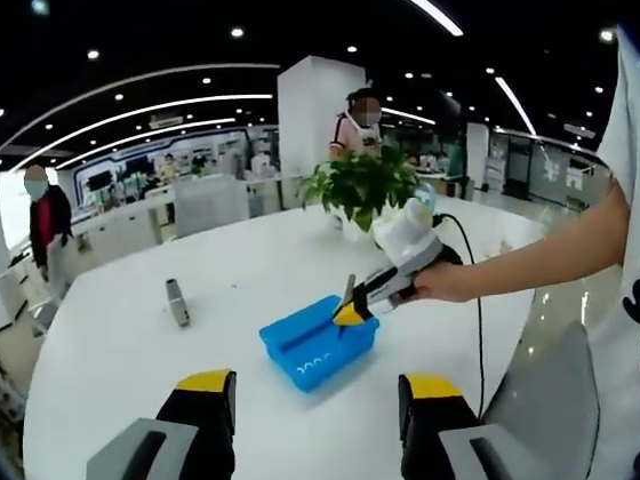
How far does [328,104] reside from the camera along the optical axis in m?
2.987

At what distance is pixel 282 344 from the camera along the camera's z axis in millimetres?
391

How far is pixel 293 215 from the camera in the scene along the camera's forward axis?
3.841 ft

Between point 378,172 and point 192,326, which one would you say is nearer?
point 192,326

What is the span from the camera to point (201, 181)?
166.4 cm

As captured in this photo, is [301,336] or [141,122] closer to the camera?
[301,336]

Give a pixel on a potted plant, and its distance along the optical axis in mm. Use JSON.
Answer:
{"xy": [364, 183], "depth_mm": 678}

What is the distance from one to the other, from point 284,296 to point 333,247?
298mm

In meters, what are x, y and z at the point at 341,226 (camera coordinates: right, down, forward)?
(0.083, -0.051, 0.941)

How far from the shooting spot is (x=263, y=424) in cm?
25.1

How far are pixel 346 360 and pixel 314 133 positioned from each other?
3.136 meters

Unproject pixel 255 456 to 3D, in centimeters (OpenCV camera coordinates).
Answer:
(-8.1, 26.8, 20.3)

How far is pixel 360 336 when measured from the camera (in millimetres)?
357

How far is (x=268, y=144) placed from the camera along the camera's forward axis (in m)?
5.191

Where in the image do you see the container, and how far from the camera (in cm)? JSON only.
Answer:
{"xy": [318, 350], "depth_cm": 38.3}

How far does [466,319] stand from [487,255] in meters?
0.389

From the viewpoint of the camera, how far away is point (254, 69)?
3.307 m

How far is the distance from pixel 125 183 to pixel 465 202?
560.1 centimetres
